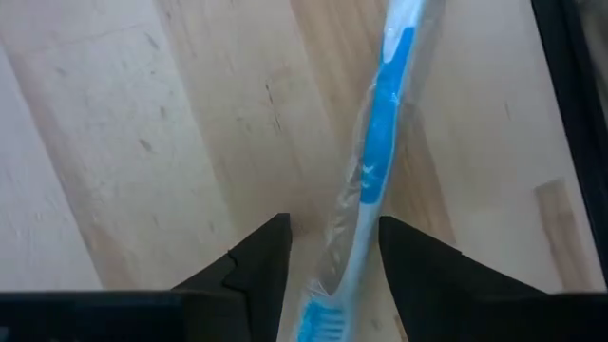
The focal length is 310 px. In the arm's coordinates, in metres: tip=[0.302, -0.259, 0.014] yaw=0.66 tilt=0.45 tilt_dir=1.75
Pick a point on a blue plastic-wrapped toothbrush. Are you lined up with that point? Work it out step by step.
Blue plastic-wrapped toothbrush: pixel (375, 162)
Where the gripper would land: (333, 226)
Offset right in the image ≈ 0.013 m
Offset up in the image ≈ 0.023 m
Image right, in the arm's axes = (cos(yaw), sin(yaw)) = (cos(0.66), sin(0.66)) = (0.790, 0.613)
Image up, in the arm's axes = (-sin(yaw), cos(yaw)) = (-0.613, 0.790)
Move = offset right × image right + offset up × image up = 0.013 × (0.790, 0.613) + 0.023 × (-0.613, 0.790) = (-0.004, 0.026) m
New position = tip + move = (0.302, -0.259) + (-0.004, 0.026) = (0.298, -0.233) m
Distance to move = √((-0.004)² + 0.026²) = 0.026 m
Lined up (within 0.02 m)? 0.026 ≥ 0.02, so no
